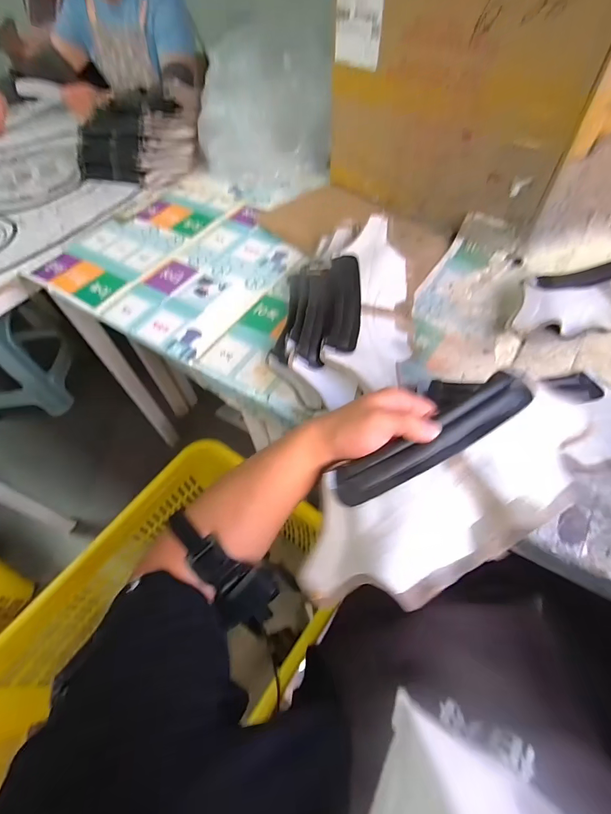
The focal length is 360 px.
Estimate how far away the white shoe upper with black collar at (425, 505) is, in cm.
35.9
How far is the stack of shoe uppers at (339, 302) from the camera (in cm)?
59.4
